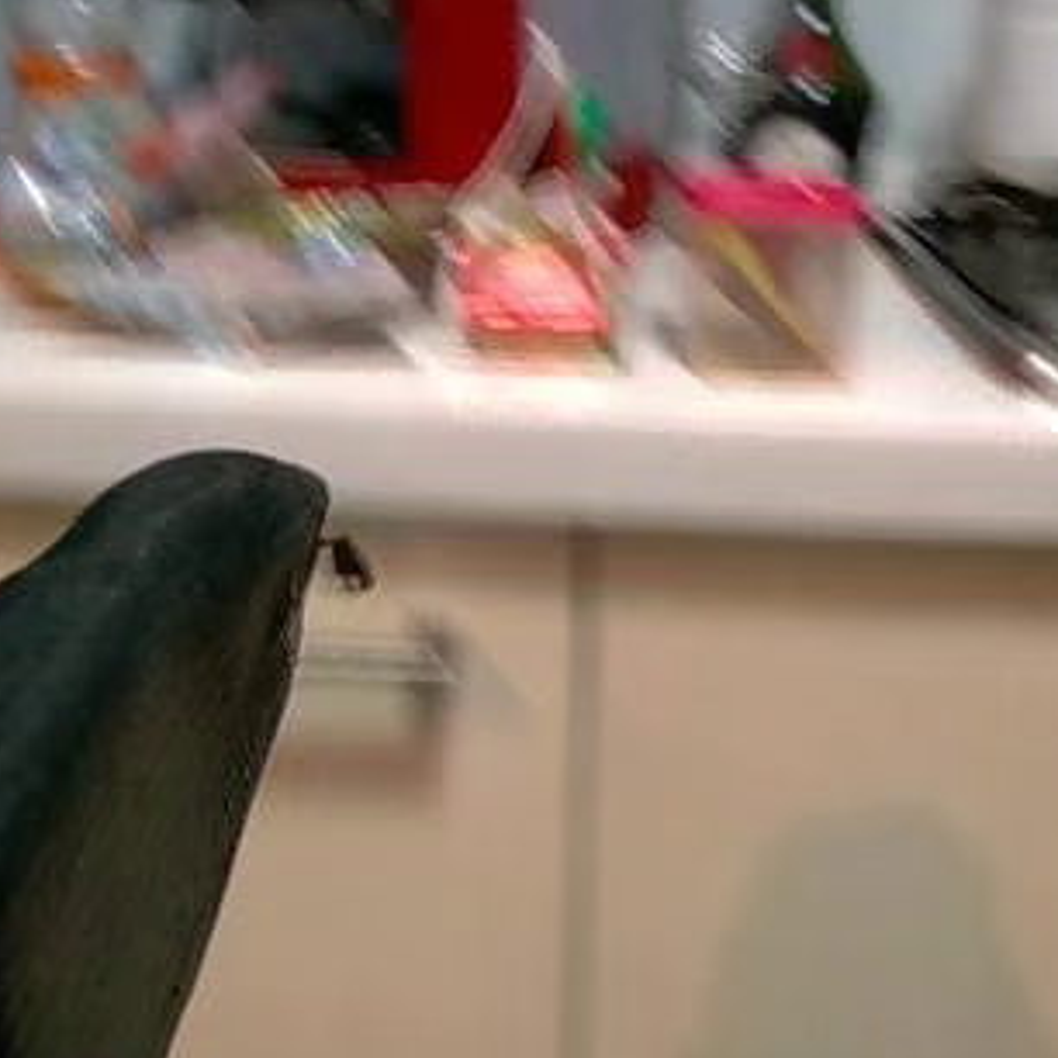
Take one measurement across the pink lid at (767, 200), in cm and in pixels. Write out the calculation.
True size: about 6.3 cm
Edges: (685, 197), (861, 205)
Size in pixels = sqrt((861 - 685)^2 + (205 - 197)^2) = 176 px
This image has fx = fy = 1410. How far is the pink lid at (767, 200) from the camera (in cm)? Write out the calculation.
Depth = focal length * true size / size in pixels = 1410 * 6.3 / 176 = 50.5 cm
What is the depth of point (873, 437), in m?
0.469
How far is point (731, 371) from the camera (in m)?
0.526
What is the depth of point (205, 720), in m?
0.081
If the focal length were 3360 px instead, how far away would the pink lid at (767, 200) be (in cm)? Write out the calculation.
Depth = focal length * true size / size in pixels = 3360 * 6.3 / 176 = 120.3 cm
